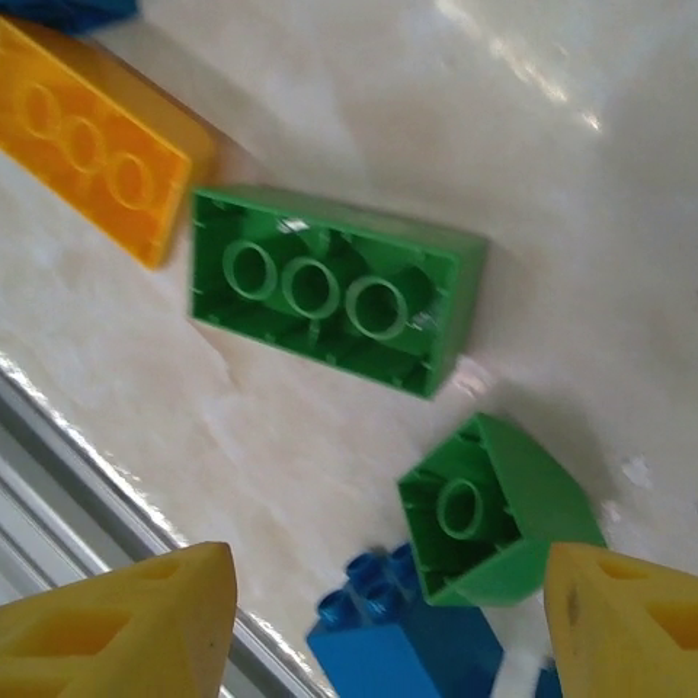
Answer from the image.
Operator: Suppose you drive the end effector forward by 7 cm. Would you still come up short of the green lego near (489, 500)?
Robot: No.
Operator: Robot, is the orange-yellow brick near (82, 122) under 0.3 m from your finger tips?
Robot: Yes.
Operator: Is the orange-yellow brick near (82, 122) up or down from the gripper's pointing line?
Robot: Up.
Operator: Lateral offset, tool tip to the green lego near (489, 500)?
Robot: 2 cm to the right.
